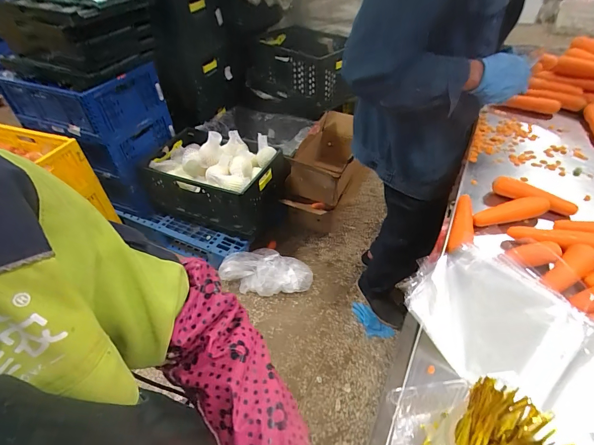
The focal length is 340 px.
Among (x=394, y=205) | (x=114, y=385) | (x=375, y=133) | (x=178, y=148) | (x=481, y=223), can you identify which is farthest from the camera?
(x=178, y=148)

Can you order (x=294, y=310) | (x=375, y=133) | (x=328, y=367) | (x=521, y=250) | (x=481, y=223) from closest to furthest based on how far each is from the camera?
(x=521, y=250), (x=481, y=223), (x=375, y=133), (x=328, y=367), (x=294, y=310)

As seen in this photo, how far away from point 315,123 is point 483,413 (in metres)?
1.556

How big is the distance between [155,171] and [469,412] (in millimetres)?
1503

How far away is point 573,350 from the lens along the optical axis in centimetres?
45.9

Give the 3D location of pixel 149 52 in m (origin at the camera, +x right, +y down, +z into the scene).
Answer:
(-0.590, -0.683, 1.355)

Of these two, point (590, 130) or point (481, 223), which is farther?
point (590, 130)

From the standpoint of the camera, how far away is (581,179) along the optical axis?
77.5 centimetres

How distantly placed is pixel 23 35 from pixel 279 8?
1097 mm

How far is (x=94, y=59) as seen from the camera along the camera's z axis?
1.279m

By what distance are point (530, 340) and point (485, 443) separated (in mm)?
177

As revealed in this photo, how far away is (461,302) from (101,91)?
4.729 feet

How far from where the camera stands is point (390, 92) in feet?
2.249

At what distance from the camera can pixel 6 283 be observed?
15.6cm

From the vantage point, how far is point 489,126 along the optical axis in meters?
0.949

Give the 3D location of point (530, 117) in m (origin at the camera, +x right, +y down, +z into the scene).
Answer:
(0.668, -0.302, 0.968)

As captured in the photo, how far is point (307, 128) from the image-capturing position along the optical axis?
166.1 centimetres

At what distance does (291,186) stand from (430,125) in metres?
0.912

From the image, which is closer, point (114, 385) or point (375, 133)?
point (114, 385)

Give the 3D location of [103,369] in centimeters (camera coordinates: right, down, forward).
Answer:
(-11.2, 8.5, 19.5)

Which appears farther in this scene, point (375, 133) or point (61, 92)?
point (61, 92)

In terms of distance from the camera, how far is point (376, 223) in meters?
1.837

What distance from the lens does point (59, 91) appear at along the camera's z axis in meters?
1.352
